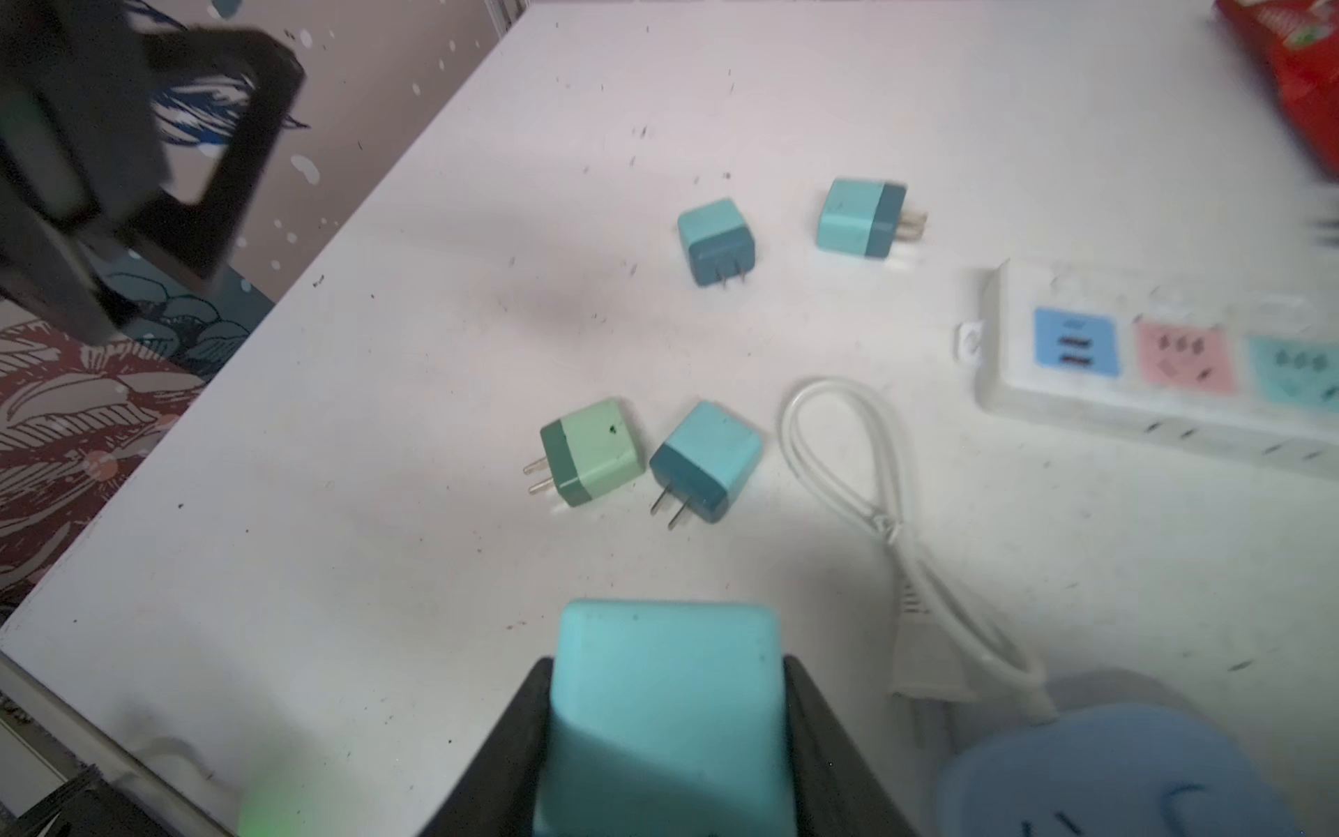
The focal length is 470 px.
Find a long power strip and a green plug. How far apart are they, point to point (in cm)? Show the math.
Long power strip: pixel (1201, 367), depth ≈ 21.0 cm
Green plug: pixel (593, 460), depth ≈ 24.1 cm
Gap in the image plane ≈ 28.1 cm
Depth gap = 24.1 − 21.0 = 3.1 cm
Distance = √(gap in the image plane² + depth gap²) = √(28.1² + 3.1²) = 28.3 cm
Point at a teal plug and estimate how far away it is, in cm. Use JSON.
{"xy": [862, 219], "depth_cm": 28.7}
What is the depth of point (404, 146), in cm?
53.7
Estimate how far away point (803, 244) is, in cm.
32.2
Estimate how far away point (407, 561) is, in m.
0.261
